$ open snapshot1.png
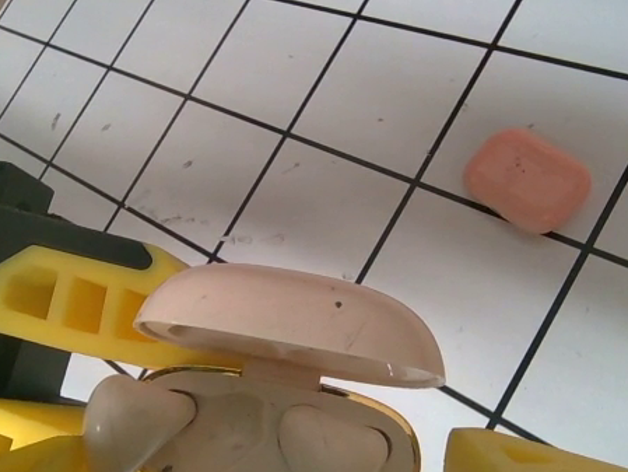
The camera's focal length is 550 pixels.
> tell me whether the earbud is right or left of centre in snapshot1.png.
Left.
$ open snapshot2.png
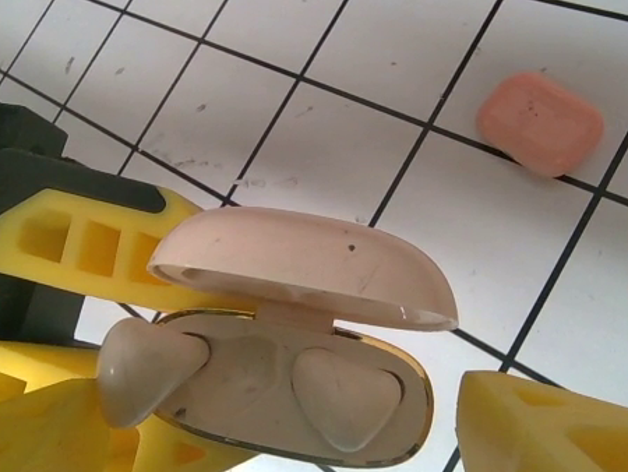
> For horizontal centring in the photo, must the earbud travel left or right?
Right.
